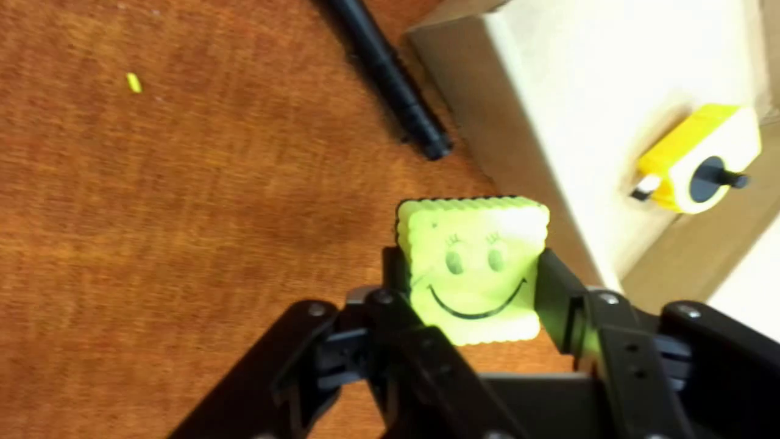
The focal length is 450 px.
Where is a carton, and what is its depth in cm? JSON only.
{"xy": [493, 110], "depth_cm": 18.6}
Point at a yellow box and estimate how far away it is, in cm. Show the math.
Position in the image: (475, 280)
Endpoints: (472, 198), (477, 343)
Apparent span = √((477 − 472)² + (343 − 198)²) = 145 px
Real span ≈ 4.9 cm
Depth = focal length × real span / apparent span = 450 × 4.9 / 145 = 15.2 cm
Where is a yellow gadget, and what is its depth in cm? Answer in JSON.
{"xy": [698, 158], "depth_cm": 26.8}
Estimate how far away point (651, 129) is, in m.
0.286
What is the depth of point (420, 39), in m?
0.192
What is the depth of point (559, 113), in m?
0.247
